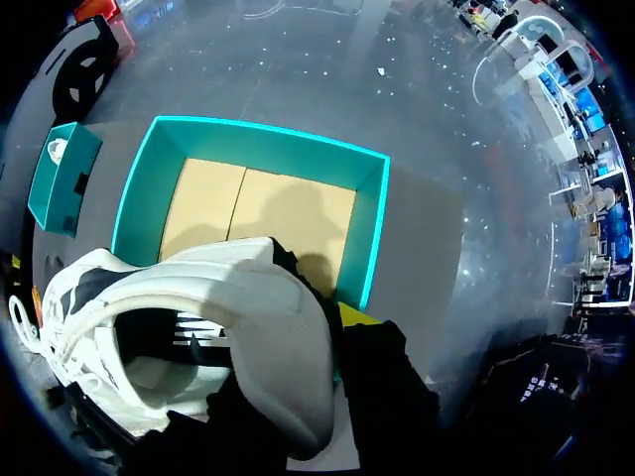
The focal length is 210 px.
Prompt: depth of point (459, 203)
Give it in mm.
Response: I'd say 433 millimetres.

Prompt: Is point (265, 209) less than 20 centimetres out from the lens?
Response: no

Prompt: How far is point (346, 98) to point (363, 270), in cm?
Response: Straight line: 39.5 centimetres.

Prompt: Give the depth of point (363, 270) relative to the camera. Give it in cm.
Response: Close to 25.1 centimetres.

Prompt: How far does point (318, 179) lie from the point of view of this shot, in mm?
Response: Roughly 369 millimetres.

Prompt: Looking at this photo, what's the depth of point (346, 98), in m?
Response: It's about 0.424 metres away.

